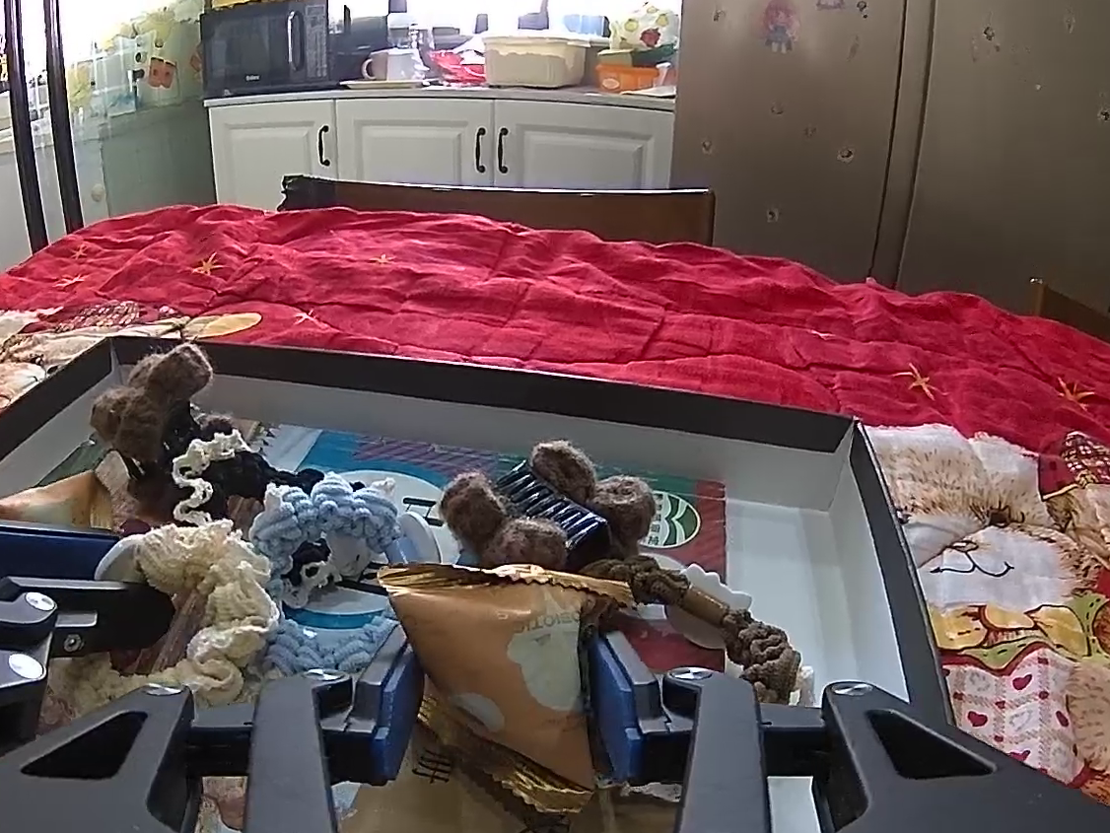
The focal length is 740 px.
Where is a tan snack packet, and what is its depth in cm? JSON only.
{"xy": [494, 636], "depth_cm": 12.2}
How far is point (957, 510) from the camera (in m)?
0.255
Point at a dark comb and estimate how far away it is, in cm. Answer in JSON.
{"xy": [532, 498], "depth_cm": 21.0}
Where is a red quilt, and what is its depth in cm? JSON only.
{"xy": [1107, 721], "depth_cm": 16.2}
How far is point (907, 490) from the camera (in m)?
0.266
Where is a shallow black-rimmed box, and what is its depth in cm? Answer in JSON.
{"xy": [817, 547], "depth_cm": 23.6}
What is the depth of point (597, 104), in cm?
153.9
